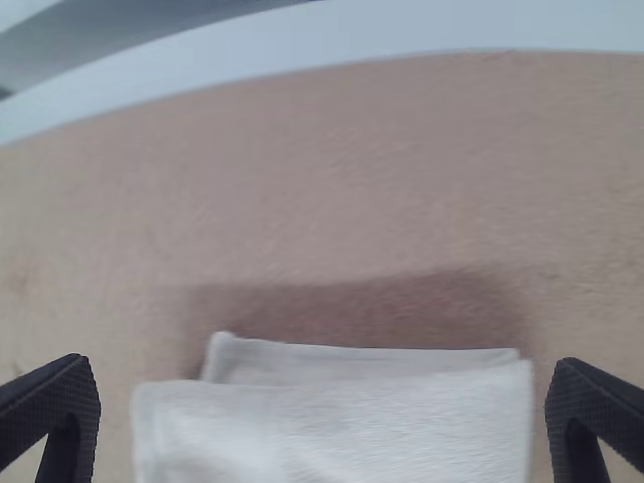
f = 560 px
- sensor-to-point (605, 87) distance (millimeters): 290
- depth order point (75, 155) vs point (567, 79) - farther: point (75, 155)
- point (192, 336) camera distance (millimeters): 345
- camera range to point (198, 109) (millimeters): 359
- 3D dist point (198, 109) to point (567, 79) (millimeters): 244
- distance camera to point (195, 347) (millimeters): 344
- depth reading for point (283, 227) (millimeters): 335
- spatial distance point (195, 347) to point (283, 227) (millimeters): 96
